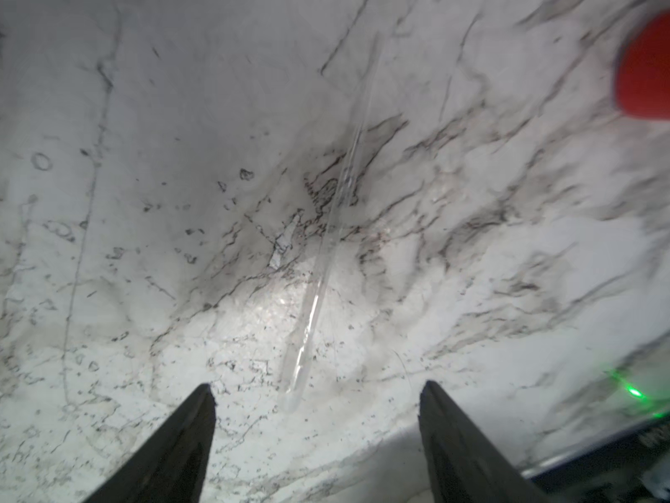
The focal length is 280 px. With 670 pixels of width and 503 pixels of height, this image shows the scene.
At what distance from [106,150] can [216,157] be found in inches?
1.37

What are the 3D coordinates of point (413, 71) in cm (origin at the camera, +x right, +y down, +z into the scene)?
(2.4, -5.2, 8.7)

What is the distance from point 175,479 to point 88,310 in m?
0.077

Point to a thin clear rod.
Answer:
(332, 244)

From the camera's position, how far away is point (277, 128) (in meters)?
0.089

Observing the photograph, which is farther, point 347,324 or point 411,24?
point 347,324

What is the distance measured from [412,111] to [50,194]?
0.124 metres

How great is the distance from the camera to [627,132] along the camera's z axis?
10.5 cm

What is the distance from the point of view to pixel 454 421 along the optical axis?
0.258ft

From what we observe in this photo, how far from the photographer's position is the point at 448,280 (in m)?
0.122

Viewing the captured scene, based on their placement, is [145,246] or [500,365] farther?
[500,365]

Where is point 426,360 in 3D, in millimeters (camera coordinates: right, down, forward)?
(43, 48, 140)

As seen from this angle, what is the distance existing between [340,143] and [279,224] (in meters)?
0.034

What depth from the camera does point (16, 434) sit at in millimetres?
130

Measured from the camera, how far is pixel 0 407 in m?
0.122

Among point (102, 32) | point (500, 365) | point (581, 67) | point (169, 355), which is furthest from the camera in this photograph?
point (500, 365)

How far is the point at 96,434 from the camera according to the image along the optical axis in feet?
0.446

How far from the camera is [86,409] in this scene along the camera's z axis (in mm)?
128
